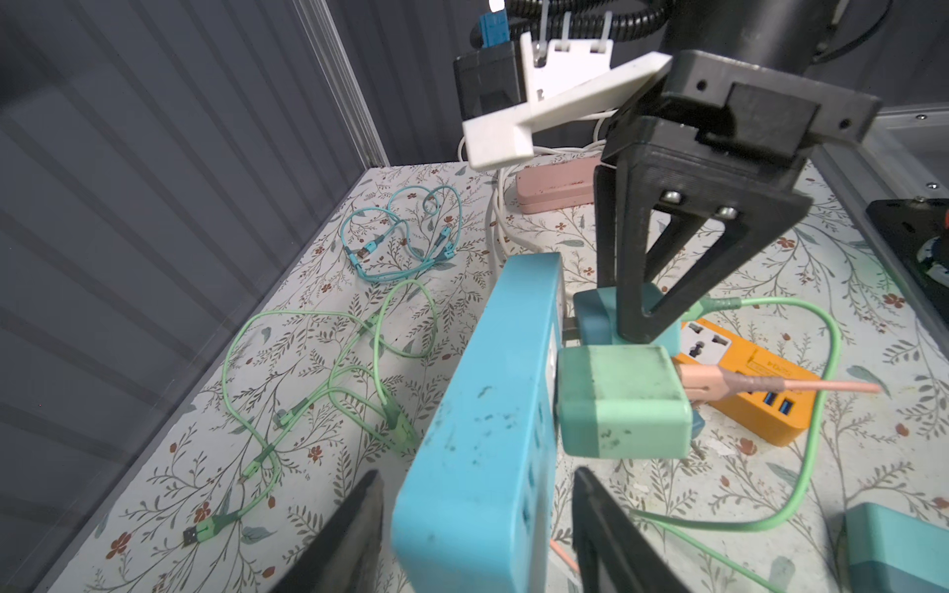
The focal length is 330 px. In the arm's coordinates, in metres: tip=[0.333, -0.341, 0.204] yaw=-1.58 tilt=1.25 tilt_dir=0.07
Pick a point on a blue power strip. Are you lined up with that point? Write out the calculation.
Blue power strip: pixel (476, 495)
Where the gripper would land if it went straight down: (474, 483)
Offset right in the picture ≈ 0.006 m
Offset up in the picture ≈ -0.009 m
Picture right, in the arm's axes = (cos(yaw), sin(yaw)) = (cos(-1.58), sin(-1.58)) = (-0.009, -1.000)
Picture up, in the arm's axes = (-sin(yaw), cos(yaw)) = (1.000, -0.009)
Move = offset right × picture right + offset up × picture up = 0.006 × (-0.009, -1.000) + (-0.009) × (1.000, -0.009) = (-0.009, -0.006) m
New position = tip + move = (0.333, -0.341) + (-0.009, -0.006) = (0.324, -0.347) m
Length of the move = √((-0.009)² + (-0.006)²) = 0.011 m
Lined up (within 0.02 m)? 0.011 < 0.02, so yes
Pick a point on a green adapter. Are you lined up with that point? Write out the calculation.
Green adapter: pixel (624, 408)
Where the gripper would land if it went straight down: (474, 483)
Offset right in the picture ≈ 0.049 m
Offset up in the picture ≈ 0.021 m
Picture right, in the arm's axes = (cos(yaw), sin(yaw)) = (cos(-1.58), sin(-1.58)) = (-0.009, -1.000)
Picture up, in the arm's axes = (-sin(yaw), cos(yaw)) = (1.000, -0.009)
Move = offset right × picture right + offset up × picture up = 0.049 × (-0.009, -1.000) + 0.021 × (1.000, -0.009) = (0.021, -0.049) m
New position = tip + move = (0.333, -0.341) + (0.021, -0.049) = (0.354, -0.390) m
Length of the move = √(0.021² + (-0.049)²) = 0.053 m
Lined up (within 0.02 m)? 0.053 ≥ 0.02, so no
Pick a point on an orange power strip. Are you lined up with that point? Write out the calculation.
Orange power strip: pixel (772, 414)
Where the gripper would land if it went straight down: (474, 483)
Offset right in the picture ≈ 0.178 m
Offset up in the picture ≈ 0.076 m
Picture right, in the arm's axes = (cos(yaw), sin(yaw)) = (cos(-1.58), sin(-1.58)) = (-0.009, -1.000)
Picture up, in the arm's axes = (-sin(yaw), cos(yaw)) = (1.000, -0.009)
Move = offset right × picture right + offset up × picture up = 0.178 × (-0.009, -1.000) + 0.076 × (1.000, -0.009) = (0.074, -0.179) m
New position = tip + move = (0.333, -0.341) + (0.074, -0.179) = (0.407, -0.520) m
Length of the move = √(0.074² + (-0.179)²) = 0.194 m
Lined up (within 0.02 m)? 0.194 ≥ 0.02, so no
